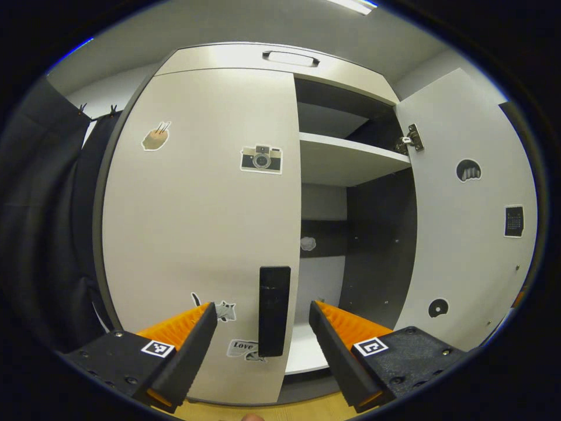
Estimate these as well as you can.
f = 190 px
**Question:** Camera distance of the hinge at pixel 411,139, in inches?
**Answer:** 11 in.

